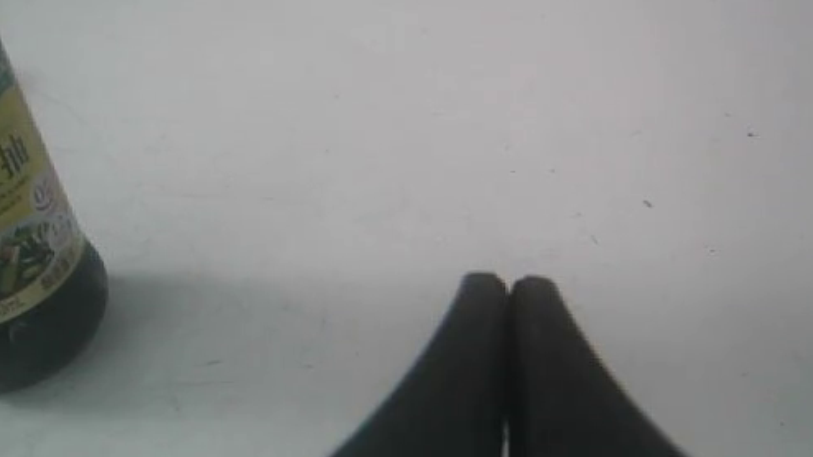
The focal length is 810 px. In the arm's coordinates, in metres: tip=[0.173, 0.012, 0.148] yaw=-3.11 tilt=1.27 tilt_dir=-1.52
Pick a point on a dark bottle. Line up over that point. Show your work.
Dark bottle: pixel (43, 272)
Spot straight below the gripper: below the picture
Error right in the picture ≈ -0.160 m
Error up in the picture ≈ 0.113 m
Picture right, in the arm's axes = (cos(yaw), sin(yaw)) = (cos(-3.11), sin(-3.11)) = (-1.000, -0.032)
Picture up, in the arm's axes = (-sin(yaw), cos(yaw)) = (0.032, -1.000)
Move = error right × picture right + error up × picture up = -0.160 × (-1.000, -0.032) + 0.113 × (0.032, -1.000) = (0.164, -0.108) m
Goal = tip + move = (0.173, 0.012) + (0.164, -0.108) = (0.337, -0.096) m
Length of the move = √(0.164² + (-0.108)²) = 0.196 m
Already lined up (within 0.02 m)? 0.196 ≥ 0.02, so no
